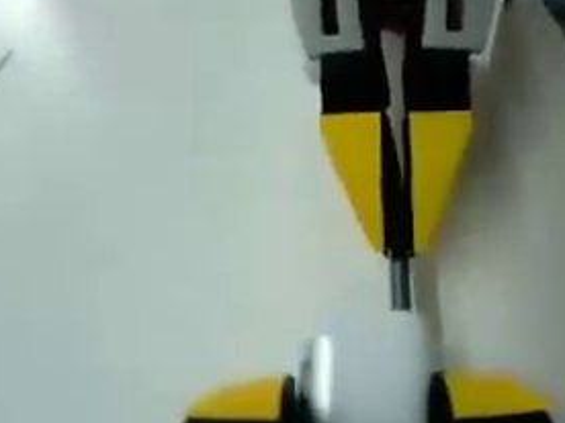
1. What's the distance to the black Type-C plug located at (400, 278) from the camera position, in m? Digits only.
0.143
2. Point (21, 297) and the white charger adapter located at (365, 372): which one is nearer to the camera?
white charger adapter located at (365, 372)
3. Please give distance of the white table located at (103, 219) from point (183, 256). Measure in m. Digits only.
0.063
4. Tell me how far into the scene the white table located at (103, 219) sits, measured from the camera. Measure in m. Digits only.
0.225
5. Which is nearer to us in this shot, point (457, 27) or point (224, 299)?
point (457, 27)
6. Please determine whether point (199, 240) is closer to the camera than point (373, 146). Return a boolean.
false
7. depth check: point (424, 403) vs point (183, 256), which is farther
point (183, 256)
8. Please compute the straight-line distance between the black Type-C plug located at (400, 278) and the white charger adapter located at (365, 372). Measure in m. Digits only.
0.046
